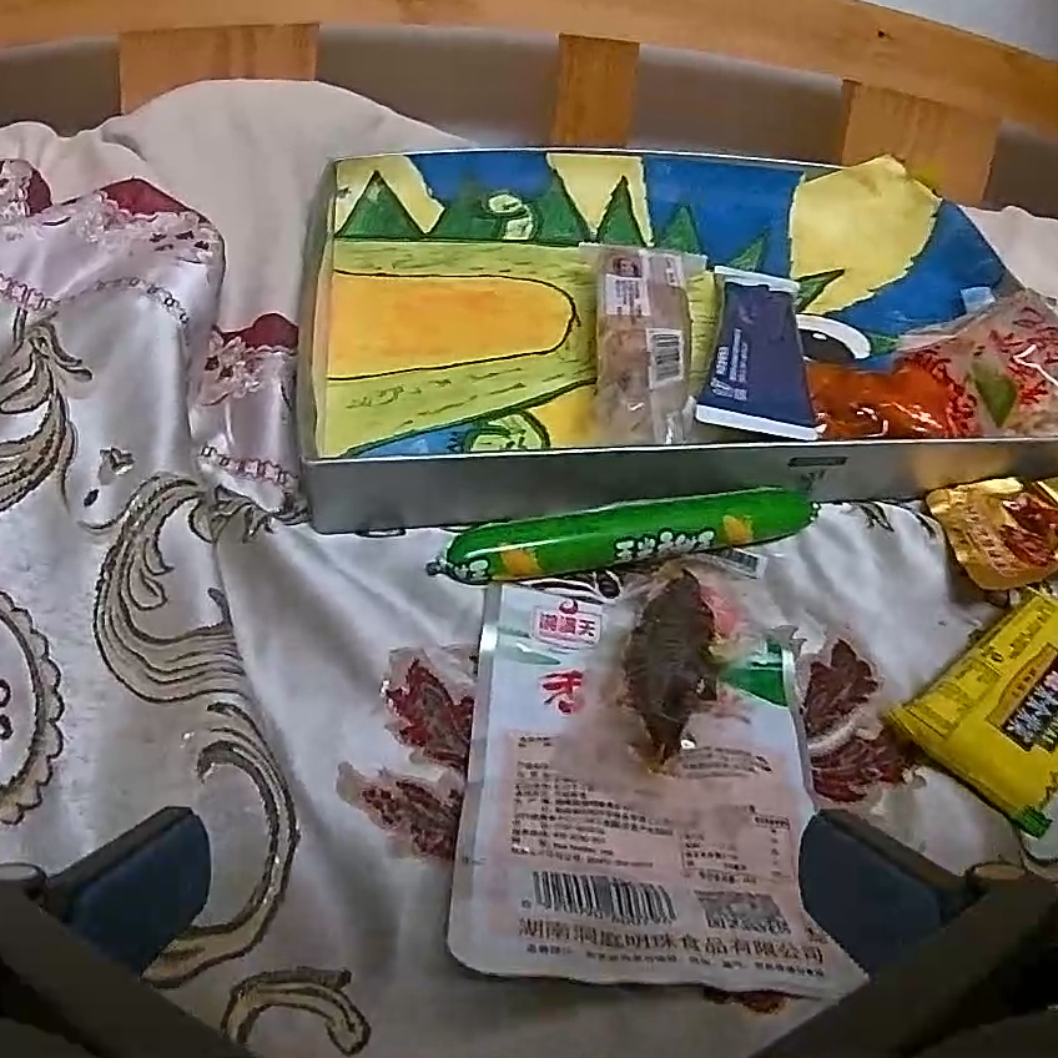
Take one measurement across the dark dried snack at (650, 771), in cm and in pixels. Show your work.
True size ~ 9.2 cm
Opposite edges: (468, 756), (805, 784)
Apparent size = sqrt((805 - 468)**2 + (784 - 756)**2) = 338 px
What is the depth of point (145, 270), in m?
0.330
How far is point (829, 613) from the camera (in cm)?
29.9
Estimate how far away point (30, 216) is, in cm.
33.8
